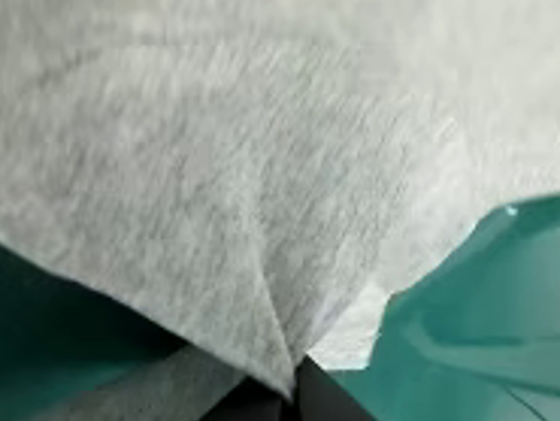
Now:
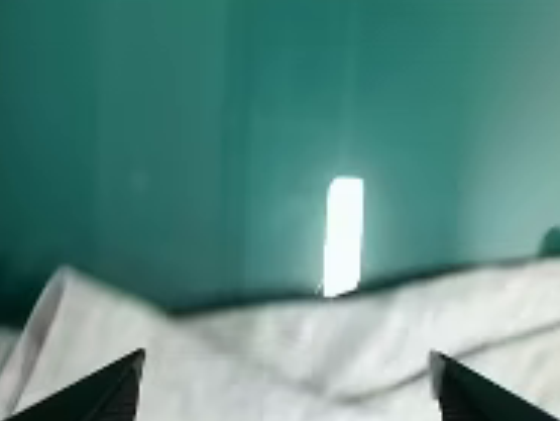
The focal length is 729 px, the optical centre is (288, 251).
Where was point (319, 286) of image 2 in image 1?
out of view
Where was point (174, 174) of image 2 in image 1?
out of view
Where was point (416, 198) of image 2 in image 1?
out of view
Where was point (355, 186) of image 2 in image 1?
out of view
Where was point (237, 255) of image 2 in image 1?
out of view
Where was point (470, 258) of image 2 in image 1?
out of view
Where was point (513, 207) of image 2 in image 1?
out of view
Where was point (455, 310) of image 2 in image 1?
out of view
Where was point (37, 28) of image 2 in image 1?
out of view
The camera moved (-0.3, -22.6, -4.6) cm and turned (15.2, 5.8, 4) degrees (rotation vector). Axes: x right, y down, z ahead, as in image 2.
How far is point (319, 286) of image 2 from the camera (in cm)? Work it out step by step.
In image 1: out of view, so can't triangulate
Depth by eye: about 29.0 cm
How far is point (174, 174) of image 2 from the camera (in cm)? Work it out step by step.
In image 1: out of view, so can't triangulate
Depth by eye: about 24.7 cm
